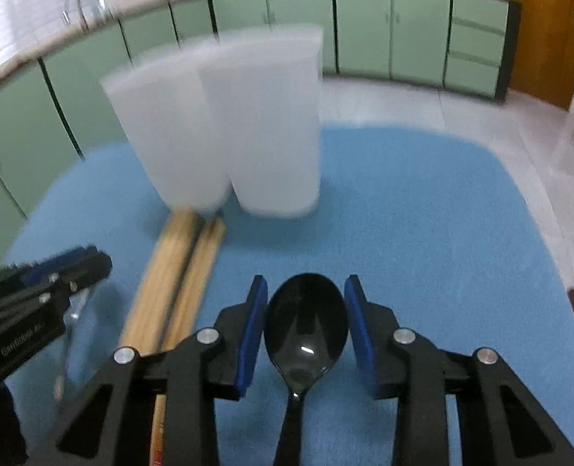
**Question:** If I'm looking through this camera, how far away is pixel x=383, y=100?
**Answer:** Approximately 141.0 centimetres

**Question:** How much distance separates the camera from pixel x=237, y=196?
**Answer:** Approximately 21.9 centimetres

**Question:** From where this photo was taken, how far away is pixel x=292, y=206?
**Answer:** Approximately 20.4 centimetres

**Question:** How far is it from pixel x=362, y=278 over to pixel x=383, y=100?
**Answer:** Approximately 154.2 centimetres

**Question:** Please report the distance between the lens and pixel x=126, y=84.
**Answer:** Approximately 13.7 centimetres

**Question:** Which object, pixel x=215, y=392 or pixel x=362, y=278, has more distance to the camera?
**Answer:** Pixel x=362, y=278

